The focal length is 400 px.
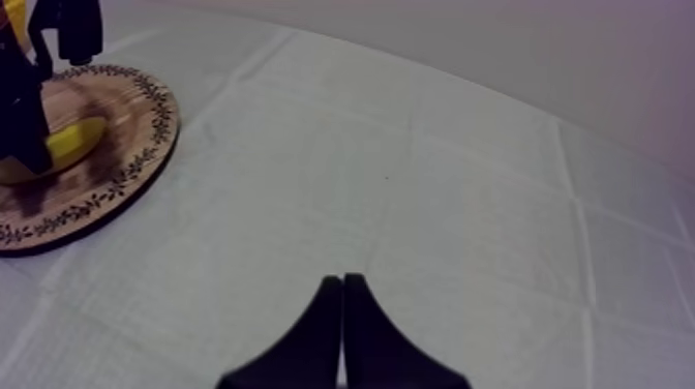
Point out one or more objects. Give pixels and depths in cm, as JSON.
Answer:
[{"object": "board", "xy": [136, 155], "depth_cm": 33.6}, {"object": "banana", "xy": [67, 143], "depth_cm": 29.2}]

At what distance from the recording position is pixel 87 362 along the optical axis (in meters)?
0.208

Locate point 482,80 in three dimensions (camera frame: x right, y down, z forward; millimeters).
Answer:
(196, -184, 601)

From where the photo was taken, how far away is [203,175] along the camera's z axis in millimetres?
352

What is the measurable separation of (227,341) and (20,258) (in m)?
0.192

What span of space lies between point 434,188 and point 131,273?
0.295 m

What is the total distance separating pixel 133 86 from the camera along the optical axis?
1.331 feet

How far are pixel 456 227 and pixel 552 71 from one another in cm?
36.5

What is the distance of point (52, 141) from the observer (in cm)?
27.8

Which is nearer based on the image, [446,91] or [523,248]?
[523,248]

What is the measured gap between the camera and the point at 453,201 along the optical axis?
0.401m

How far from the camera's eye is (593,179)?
49.8 centimetres

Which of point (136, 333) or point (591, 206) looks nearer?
point (136, 333)

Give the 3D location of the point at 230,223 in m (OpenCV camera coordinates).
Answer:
(-0.107, 0.023, 0.323)

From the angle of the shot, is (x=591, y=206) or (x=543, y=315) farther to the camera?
(x=591, y=206)

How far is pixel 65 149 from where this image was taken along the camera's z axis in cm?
29.1

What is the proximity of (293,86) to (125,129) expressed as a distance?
0.702 ft

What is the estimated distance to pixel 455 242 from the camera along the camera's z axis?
36.4 cm
